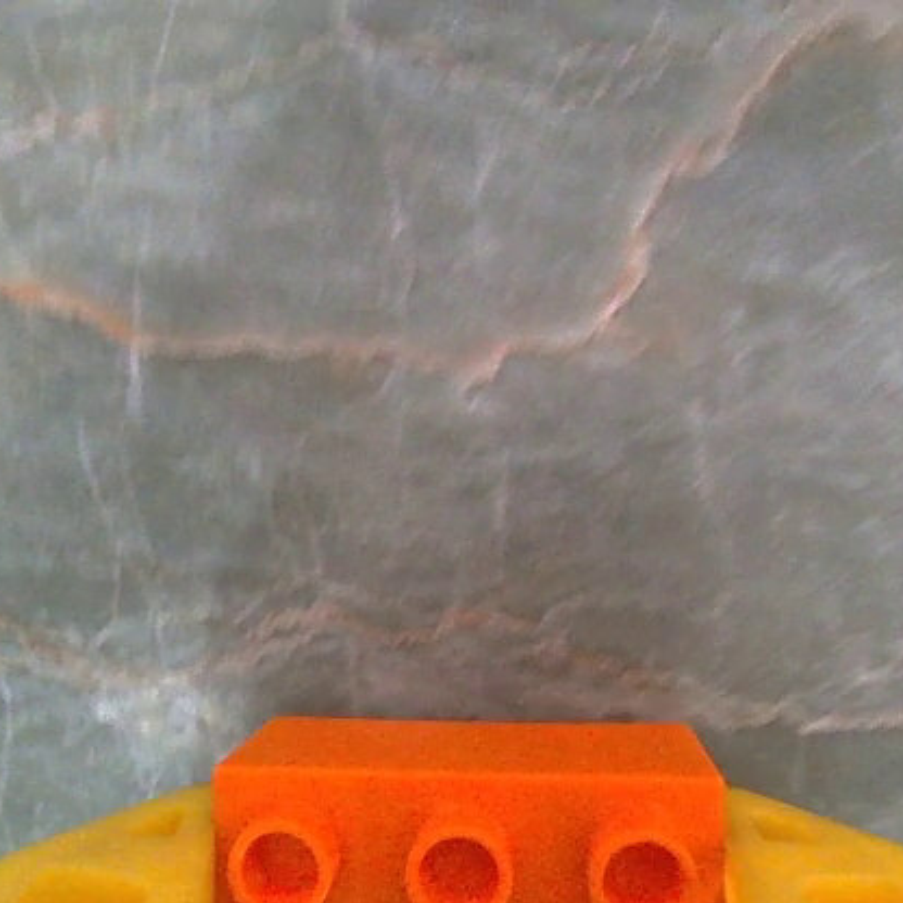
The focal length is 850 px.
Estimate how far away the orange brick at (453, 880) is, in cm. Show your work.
Physical span ≈ 4.4 cm
Opposite edges: (215, 880), (721, 880)
Apparent span = 721 - 215 = 506 px
Depth = focal length * physical span / apparent span = 850 * 4.4 / 506 = 7.4 cm
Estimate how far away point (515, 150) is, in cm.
9.9
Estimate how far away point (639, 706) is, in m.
0.10
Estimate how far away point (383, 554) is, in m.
0.10
